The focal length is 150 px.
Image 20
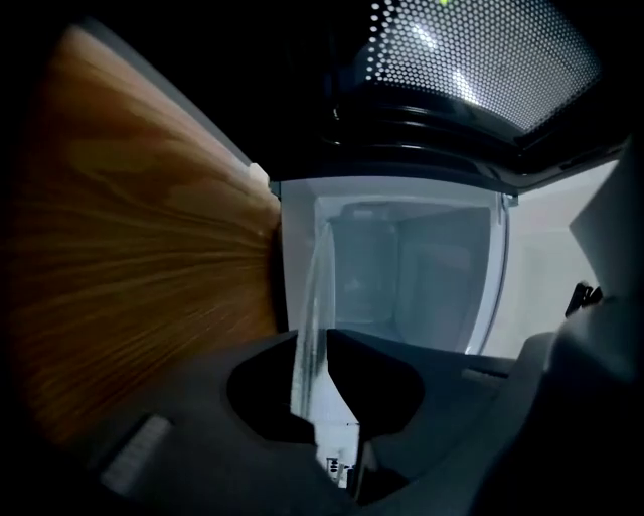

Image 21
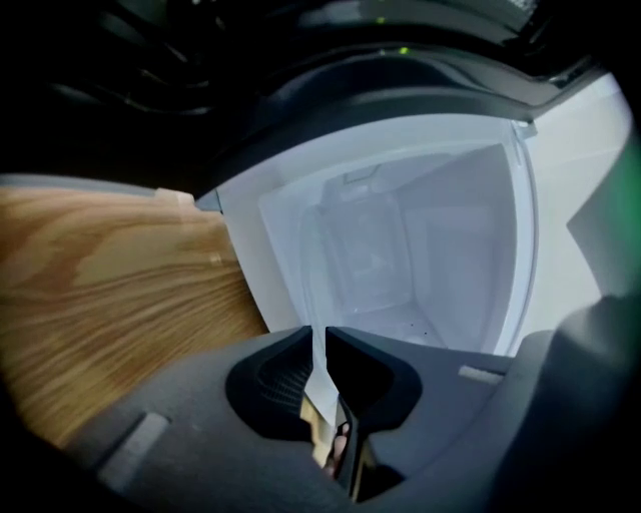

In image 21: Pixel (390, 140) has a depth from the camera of 59 mm.
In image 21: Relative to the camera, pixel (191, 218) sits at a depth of 75 mm.
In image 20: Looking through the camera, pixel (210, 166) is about 61 mm away.
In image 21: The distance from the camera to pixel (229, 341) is 83 mm.
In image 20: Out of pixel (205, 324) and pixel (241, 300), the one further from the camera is pixel (241, 300).
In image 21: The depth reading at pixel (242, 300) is 105 mm.
